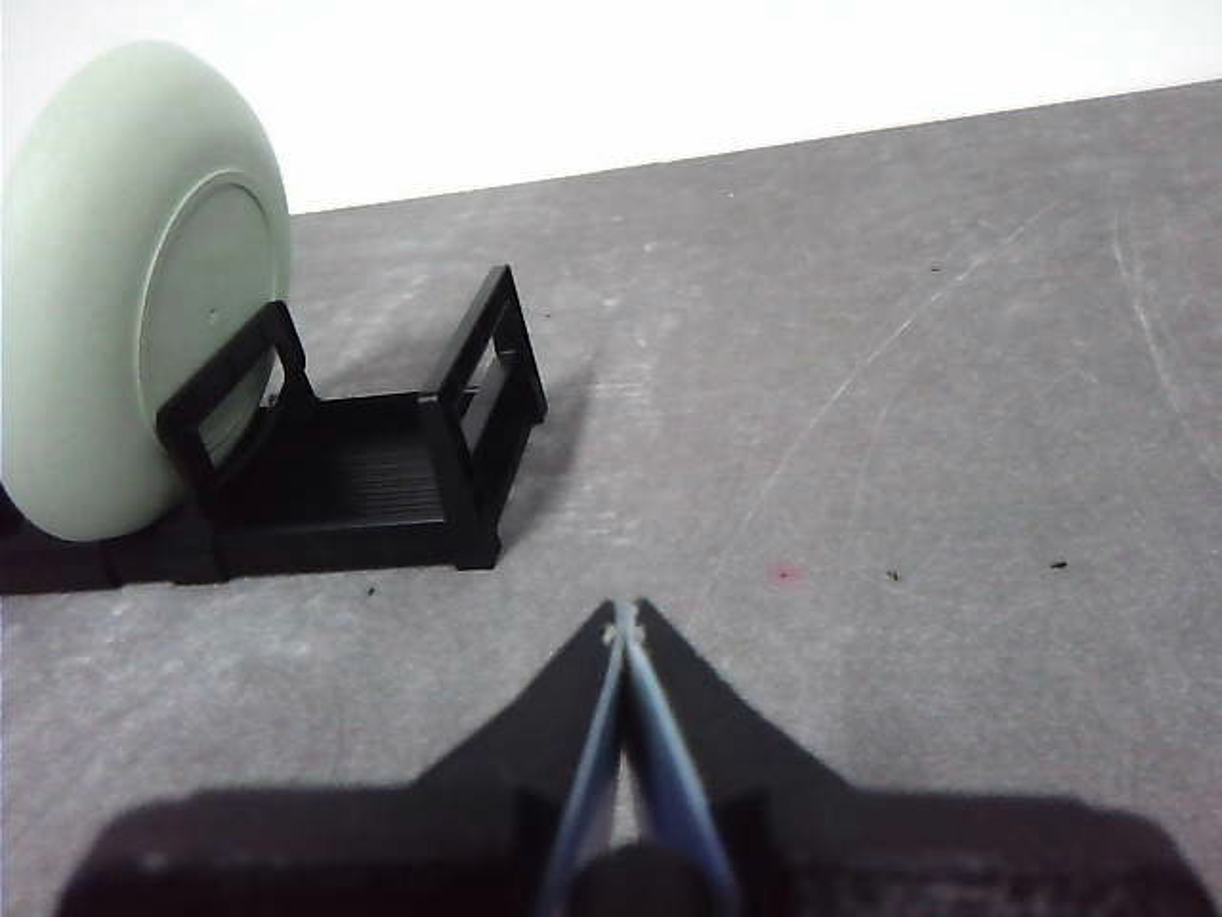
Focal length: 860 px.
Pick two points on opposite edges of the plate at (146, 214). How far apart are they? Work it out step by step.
Actual span ≈ 17.8 cm
Edges: (142, 525), (149, 42)
Span in the image = √((149 − 142)² + (525 − 42)²) = 483 px
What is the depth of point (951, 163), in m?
0.614
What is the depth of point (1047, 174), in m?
0.566
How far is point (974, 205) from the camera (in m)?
0.548
